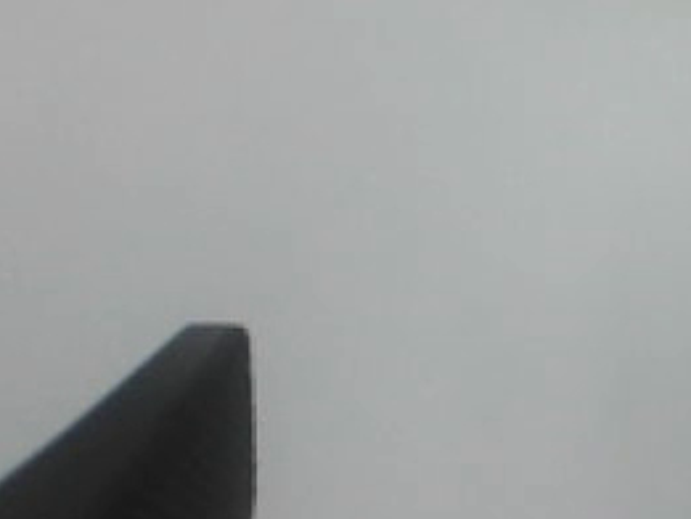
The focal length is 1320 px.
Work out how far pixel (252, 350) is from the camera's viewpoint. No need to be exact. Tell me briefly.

From the viewpoint of this photo, pixel (252, 350) is 39 centimetres away.

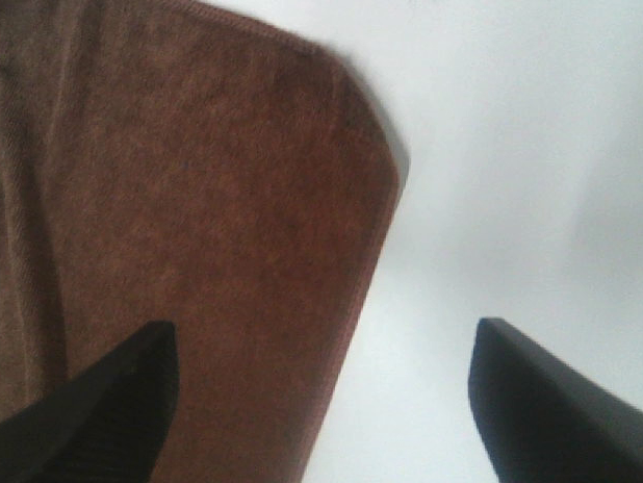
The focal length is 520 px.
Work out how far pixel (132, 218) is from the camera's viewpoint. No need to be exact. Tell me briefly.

From the viewpoint of this photo, pixel (132, 218) is 22 centimetres away.

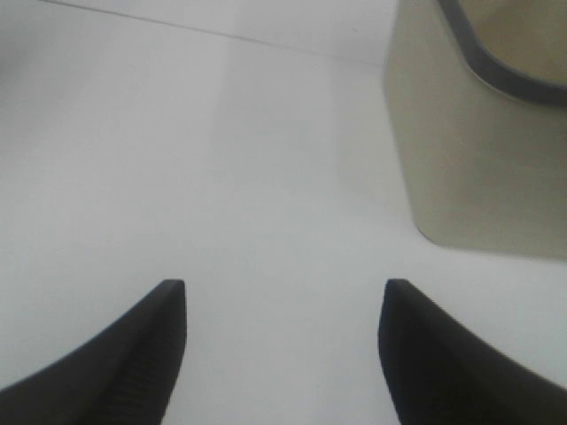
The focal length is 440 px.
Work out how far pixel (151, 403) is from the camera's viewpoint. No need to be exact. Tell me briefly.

From the viewpoint of this photo, pixel (151, 403) is 9 centimetres away.

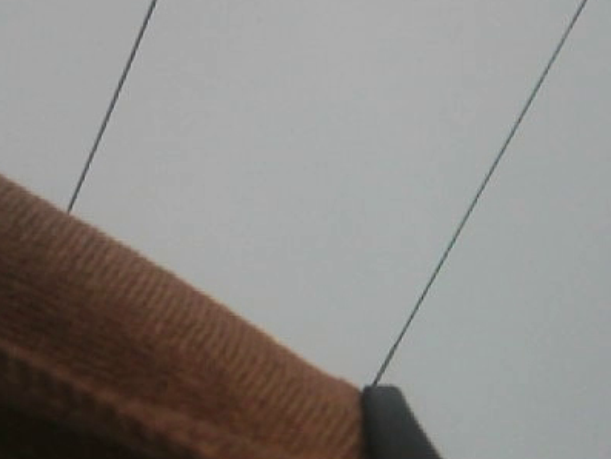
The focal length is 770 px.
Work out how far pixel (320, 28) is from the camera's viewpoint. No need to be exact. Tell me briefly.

From the viewpoint of this photo, pixel (320, 28) is 93 centimetres away.

